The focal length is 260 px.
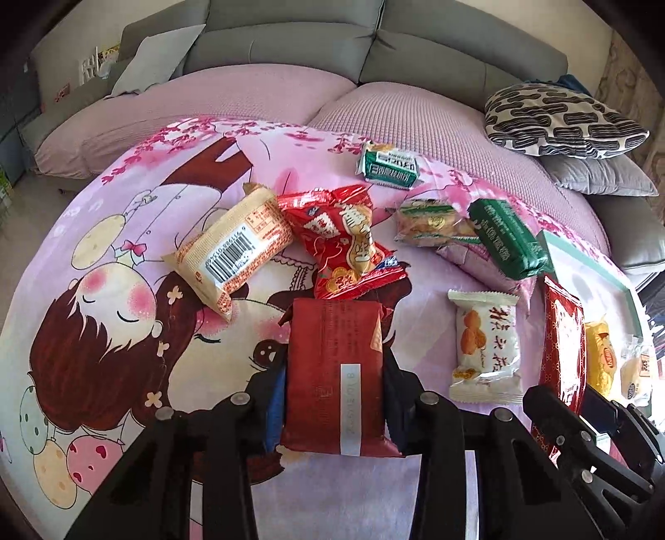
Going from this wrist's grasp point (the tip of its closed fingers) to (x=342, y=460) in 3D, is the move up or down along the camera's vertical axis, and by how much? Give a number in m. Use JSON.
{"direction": "down", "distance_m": 0.063}

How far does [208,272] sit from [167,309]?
0.053 metres

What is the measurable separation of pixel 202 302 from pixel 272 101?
1.522 feet

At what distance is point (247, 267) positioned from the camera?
15.1 cm

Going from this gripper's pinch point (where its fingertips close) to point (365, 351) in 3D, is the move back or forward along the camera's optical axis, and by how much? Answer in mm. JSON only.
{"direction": "back", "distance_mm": 27}

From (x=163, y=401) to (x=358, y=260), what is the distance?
5.98 inches

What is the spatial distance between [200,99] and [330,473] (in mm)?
681

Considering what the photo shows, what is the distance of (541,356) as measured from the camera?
0.163 meters

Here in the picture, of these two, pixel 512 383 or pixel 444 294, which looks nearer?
pixel 512 383

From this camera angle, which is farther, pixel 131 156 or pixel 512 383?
pixel 131 156

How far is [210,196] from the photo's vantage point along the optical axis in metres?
0.198

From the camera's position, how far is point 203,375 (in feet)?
0.445

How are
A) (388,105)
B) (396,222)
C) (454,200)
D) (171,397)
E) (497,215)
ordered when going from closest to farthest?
1. (171,397)
2. (497,215)
3. (396,222)
4. (454,200)
5. (388,105)

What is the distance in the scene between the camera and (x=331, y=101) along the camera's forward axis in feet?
1.598

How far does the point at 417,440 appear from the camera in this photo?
0.065 meters

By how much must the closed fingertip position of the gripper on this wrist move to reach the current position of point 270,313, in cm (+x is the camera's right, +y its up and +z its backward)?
(-3.9, 1.7, -3.2)

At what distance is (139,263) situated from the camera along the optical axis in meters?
0.157

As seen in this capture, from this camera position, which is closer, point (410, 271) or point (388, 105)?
point (410, 271)

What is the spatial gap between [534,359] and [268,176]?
0.971 feet

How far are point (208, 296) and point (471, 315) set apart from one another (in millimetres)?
173

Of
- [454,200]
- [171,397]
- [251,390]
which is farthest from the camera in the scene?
[454,200]

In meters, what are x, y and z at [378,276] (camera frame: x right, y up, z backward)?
(0.031, 0.006, -0.168)

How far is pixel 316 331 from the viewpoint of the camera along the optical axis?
0.107 m

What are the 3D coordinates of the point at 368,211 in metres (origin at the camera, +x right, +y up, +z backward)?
(0.024, 0.049, -0.160)

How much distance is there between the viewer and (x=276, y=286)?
0.173 metres

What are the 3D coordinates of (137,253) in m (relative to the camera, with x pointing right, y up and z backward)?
(-0.154, 0.026, -0.159)

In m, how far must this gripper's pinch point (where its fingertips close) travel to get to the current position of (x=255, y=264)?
0.072
